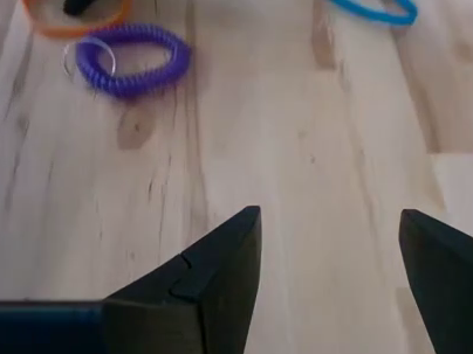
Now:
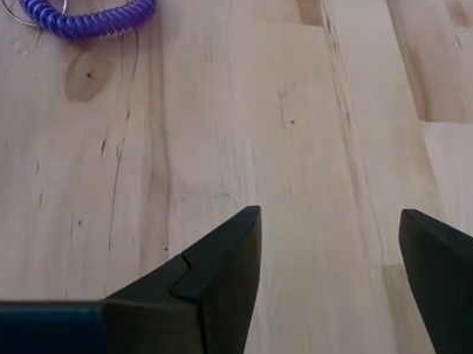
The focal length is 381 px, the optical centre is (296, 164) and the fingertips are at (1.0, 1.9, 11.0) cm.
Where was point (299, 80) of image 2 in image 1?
[316, 120]
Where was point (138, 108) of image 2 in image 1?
[178, 153]
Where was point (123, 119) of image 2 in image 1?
[165, 164]
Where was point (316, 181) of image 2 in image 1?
[335, 213]
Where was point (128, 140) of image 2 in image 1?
[170, 183]
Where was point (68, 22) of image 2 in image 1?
[117, 83]
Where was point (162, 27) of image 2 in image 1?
[196, 80]
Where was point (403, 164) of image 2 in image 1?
[415, 194]
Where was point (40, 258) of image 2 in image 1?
[101, 286]
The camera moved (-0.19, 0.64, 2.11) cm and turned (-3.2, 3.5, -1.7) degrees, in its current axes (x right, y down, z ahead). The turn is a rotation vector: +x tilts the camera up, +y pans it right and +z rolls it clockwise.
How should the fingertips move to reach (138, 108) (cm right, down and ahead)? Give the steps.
Match in image 1: (178, 153)
Lens distortion: small, but the parallax is too slight for a reliable depth
Depth ≈ 15.6 cm
Right of the camera = (x - centre x) · depth / focal length = (138 - 296) · 15.6 / 381 = -6.5 cm
Down from the camera = (y - centre y) · depth / focal length = (108 - 164) · 15.6 / 381 = -2.3 cm
From the fingertips = (right, down, depth) - fingertips = (-6.5, -2.3, 15.6) - (1.0, 1.9, 11.0) = (-7.5, -4.2, 4.6) cm
Between the fingers? no
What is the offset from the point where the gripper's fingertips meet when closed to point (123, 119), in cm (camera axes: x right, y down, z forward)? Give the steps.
Match in image 1: (165, 164)
Lens distortion: small
With the camera's turn undone = (165, 164) rotated by (3.2, -3.5, 1.7) degrees = (138, 138)
Shift in y = 138 - 119 = 19 px
Pixels from centre = 138 - 164 = -26 px
Depth = (focal length · move down - pixels from centre · move ahead) / shift = (381 · 0.64 - (-26) · 2.11) / 19 = (243.84 - (-54.86)) / 19 = 298.7 / 19 = 15.7 cm
Right of the camera = (x - centre x) · depth / focal length = (123 - 296) · 15.7 / 381 = -7.1 cm
Down from the camera = (y - centre y) · depth / focal length = (119 - 164) · 15.7 / 381 = -1.9 cm
From the fingertips = (right, down, depth) - fingertips = (-7.1, -1.9, 15.7) - (1.0, 1.9, 11.0) = (-8.1, -3.8, 4.7) cm
Between the fingers? no
